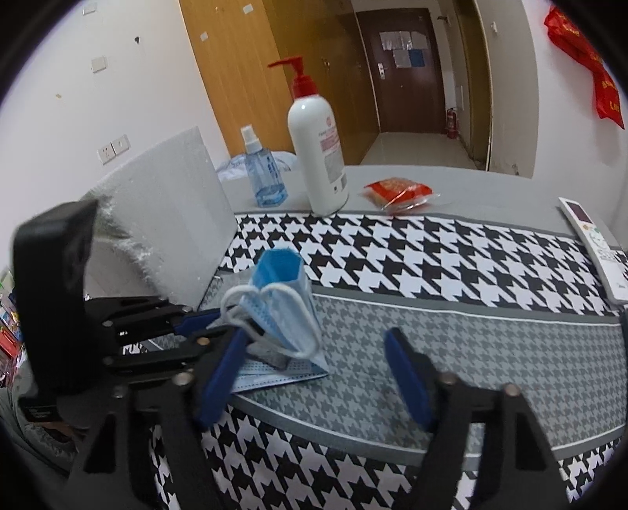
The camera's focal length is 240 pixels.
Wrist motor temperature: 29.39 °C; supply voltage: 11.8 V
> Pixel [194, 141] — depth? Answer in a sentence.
Its depth is about 20.9 centimeters.
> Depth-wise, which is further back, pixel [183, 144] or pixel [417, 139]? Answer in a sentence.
That's pixel [417, 139].
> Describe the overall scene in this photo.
A gripper with blue-tipped fingers reaches over a table covered by a black, white and grey houndstooth cloth. On the table are a blue face mask, two bottles, a red packet and a white remote-like device. Behind it are white walls, wooden cabinets and a dark door with papers stuck on it.
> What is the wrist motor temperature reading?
29.39 °C
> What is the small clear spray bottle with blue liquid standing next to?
A white bottle with a red pump
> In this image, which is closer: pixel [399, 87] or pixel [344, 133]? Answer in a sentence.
Pixel [344, 133] is nearer.
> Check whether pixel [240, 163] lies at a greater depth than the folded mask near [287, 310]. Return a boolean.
True
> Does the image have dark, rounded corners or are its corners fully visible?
Dark, rounded corners
